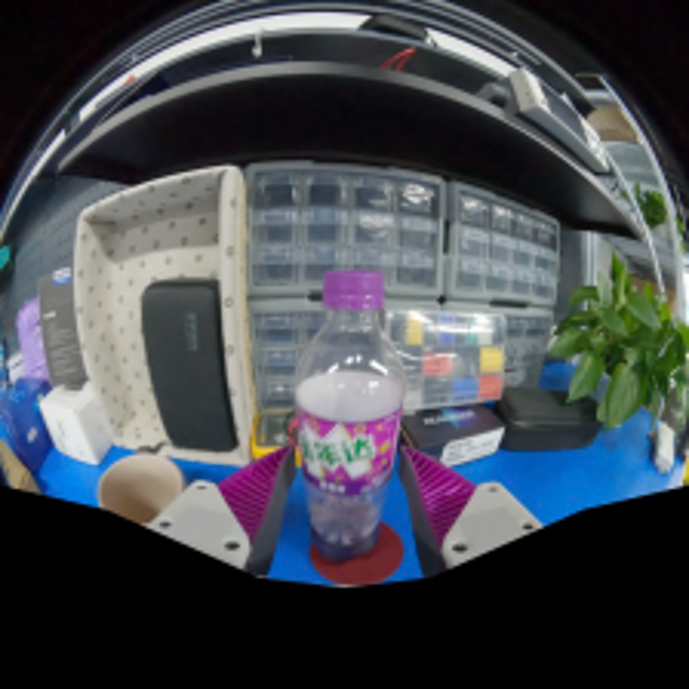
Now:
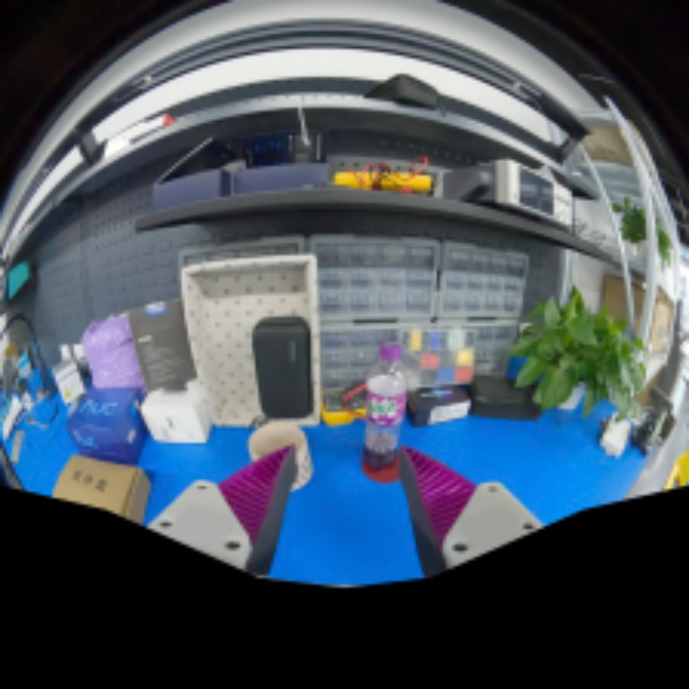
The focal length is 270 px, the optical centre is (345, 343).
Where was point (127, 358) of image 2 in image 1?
[41, 342]
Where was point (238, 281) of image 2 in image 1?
[146, 233]
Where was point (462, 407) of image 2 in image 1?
[492, 438]
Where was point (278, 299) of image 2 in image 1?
[192, 257]
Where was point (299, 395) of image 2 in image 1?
[213, 413]
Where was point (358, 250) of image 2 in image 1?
[319, 181]
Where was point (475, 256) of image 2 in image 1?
[495, 208]
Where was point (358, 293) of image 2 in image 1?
[318, 249]
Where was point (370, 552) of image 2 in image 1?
out of view
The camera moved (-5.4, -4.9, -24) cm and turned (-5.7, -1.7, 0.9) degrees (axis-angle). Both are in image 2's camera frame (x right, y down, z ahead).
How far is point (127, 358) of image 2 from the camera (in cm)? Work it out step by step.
Match in image 1: (41, 342)
Lens distortion: too large to triangulate
Estimated depth ≈ 47.0 cm
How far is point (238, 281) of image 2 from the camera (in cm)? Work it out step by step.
Match in image 1: (146, 233)
Lens distortion: too large to triangulate
Estimated depth ≈ 49.8 cm
